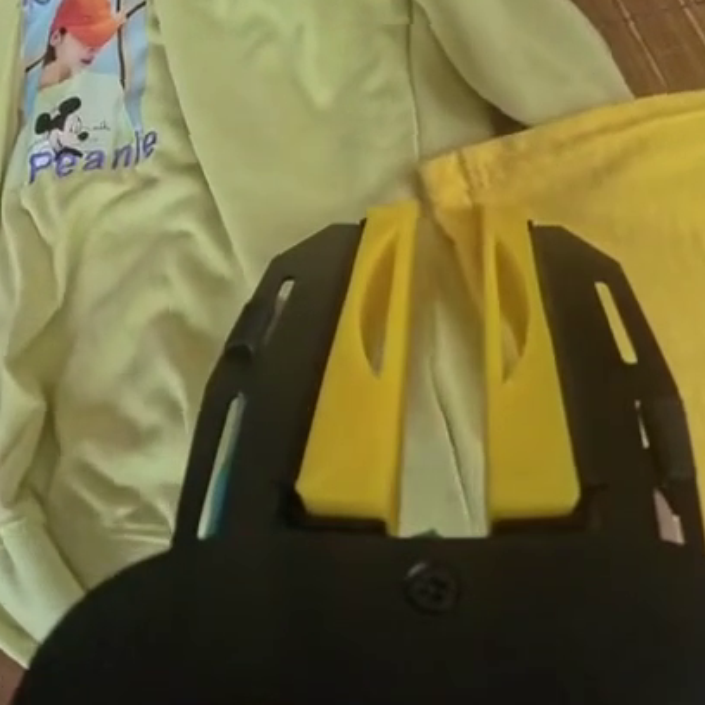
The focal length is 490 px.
[INFO] camera-nearest of the spot at (227, 21) and the spot at (45, 128): spot at (227, 21)
[INFO] the spot at (173, 450) distance from viewpoint (meters): 0.238
[INFO] camera range to the spot at (441, 2) (meters): 0.178
[INFO] closer to viewer the spot at (700, 367) vs the spot at (90, 90): spot at (700, 367)
[INFO] the spot at (441, 2) / the spot at (227, 21) distance (meters): 0.129
